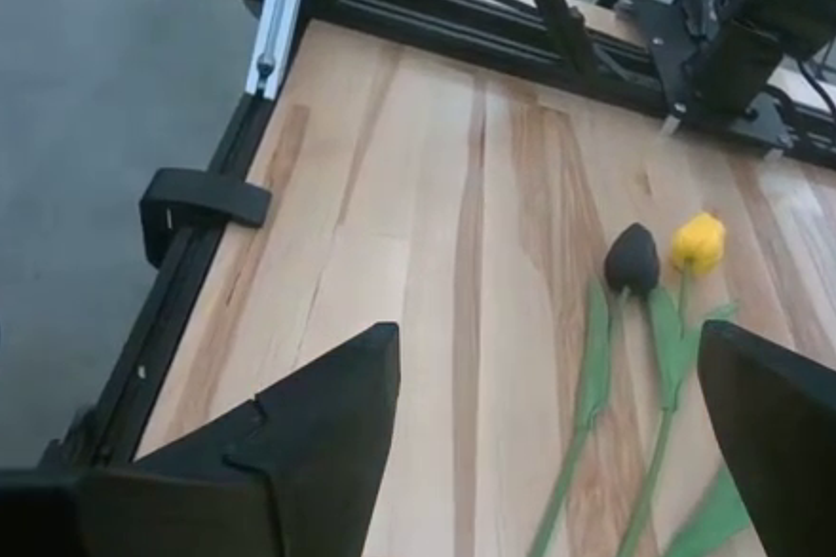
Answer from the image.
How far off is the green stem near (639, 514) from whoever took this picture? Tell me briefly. The camera is 29.6 centimeters from the green stem near (639, 514).
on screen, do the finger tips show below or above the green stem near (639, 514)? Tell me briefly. In the camera image, the finger tips are above the green stem near (639, 514).
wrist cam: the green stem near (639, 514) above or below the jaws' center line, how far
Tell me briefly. Estimate: 17.3 centimeters down.
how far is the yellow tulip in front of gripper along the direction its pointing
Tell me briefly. Approx. 27.9 centimeters.
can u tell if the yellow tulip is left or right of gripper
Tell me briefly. Right for the yellow tulip.
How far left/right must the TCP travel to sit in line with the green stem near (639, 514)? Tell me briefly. Roughly 6.0 centimeters to the right.
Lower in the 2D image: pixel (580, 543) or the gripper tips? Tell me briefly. Pixel (580, 543) is lower in the 2D image.
